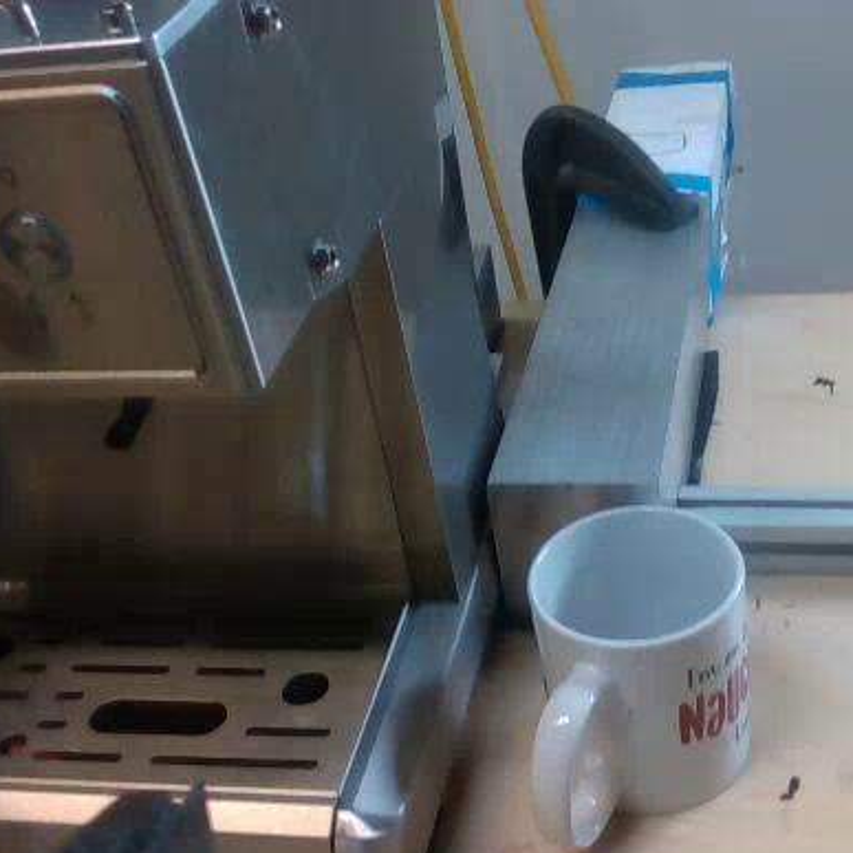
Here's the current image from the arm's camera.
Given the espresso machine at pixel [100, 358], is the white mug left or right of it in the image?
right
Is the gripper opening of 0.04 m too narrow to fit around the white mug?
yes
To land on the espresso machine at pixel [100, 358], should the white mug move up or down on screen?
up
